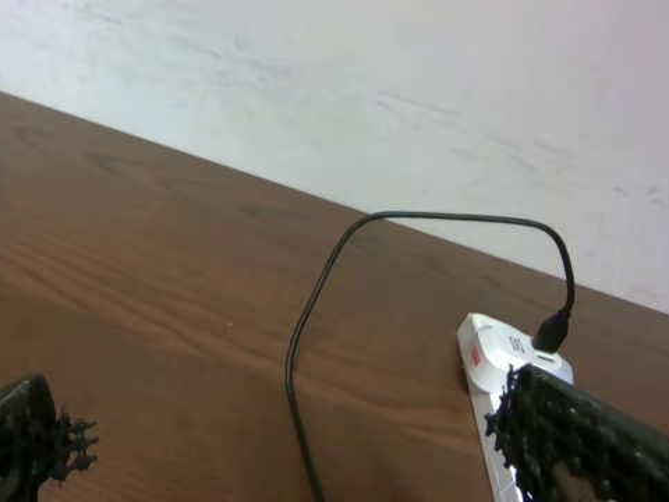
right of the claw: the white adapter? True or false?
True.
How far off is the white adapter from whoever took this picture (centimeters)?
~33.1 cm.
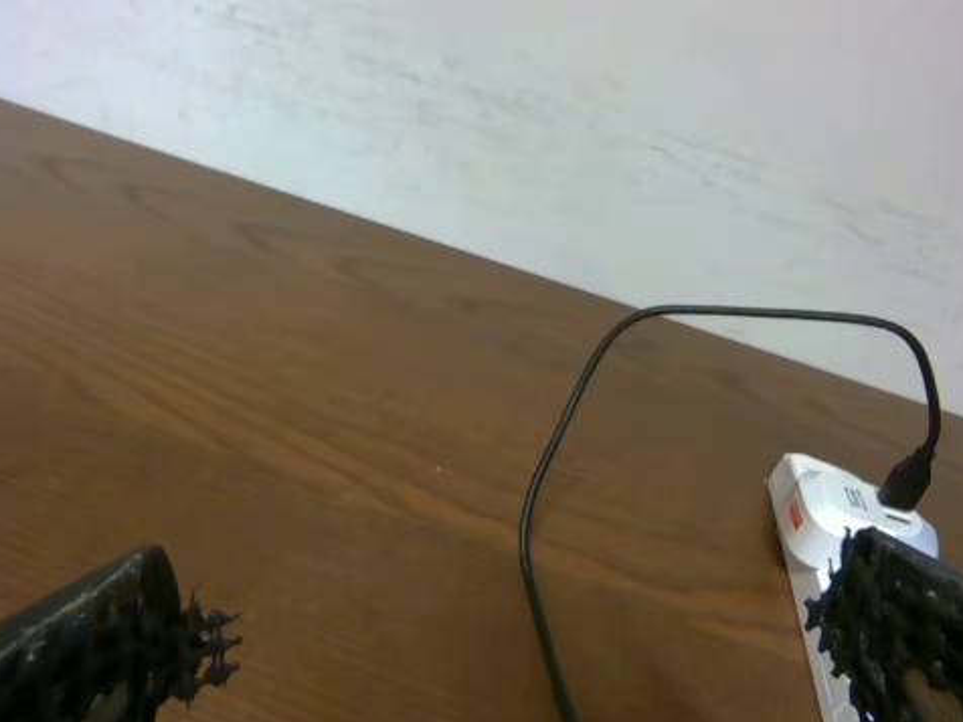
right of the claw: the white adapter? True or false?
True.
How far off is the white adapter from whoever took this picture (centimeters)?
~32.8 cm.
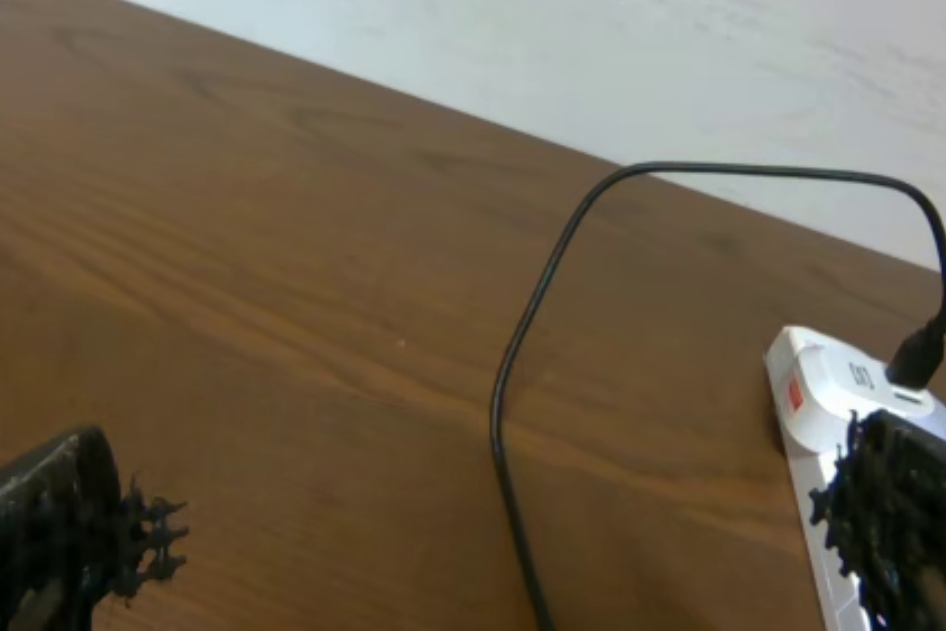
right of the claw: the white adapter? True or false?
True.
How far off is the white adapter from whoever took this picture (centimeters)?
~32.6 cm.
